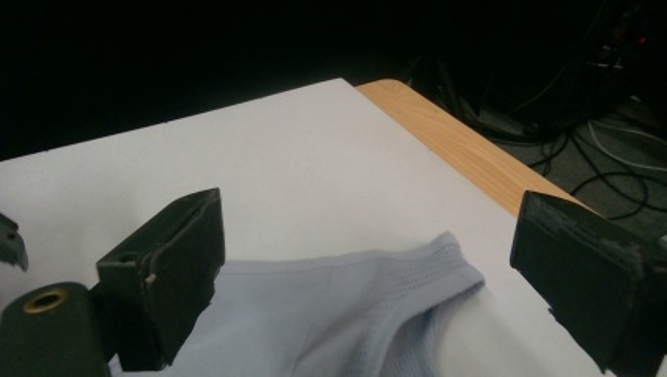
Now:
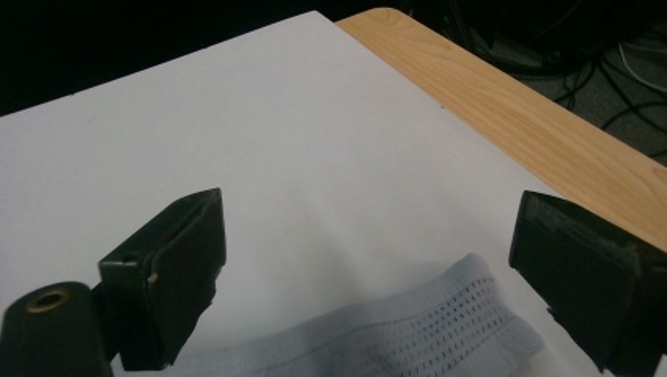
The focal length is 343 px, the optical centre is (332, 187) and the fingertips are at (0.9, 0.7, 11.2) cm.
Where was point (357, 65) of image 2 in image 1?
[371, 118]
